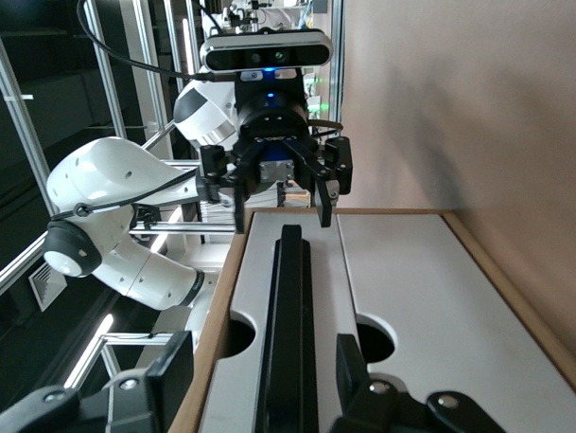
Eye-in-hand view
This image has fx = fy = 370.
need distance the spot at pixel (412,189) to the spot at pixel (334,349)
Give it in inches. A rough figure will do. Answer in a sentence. The distance separating the spot at pixel (412,189) and the spot at pixel (334,349) is roughly 13 inches.
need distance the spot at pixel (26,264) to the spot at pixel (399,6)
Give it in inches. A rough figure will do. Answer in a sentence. The distance separating the spot at pixel (26,264) and the spot at pixel (399,6) is roughly 57 inches.
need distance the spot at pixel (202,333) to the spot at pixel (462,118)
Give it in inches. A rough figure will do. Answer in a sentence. The distance separating the spot at pixel (202,333) and the spot at pixel (462,118) is roughly 11 inches.
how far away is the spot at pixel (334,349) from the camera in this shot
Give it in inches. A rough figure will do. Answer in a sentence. Looking through the camera, the spot at pixel (334,349) is about 8 inches away.
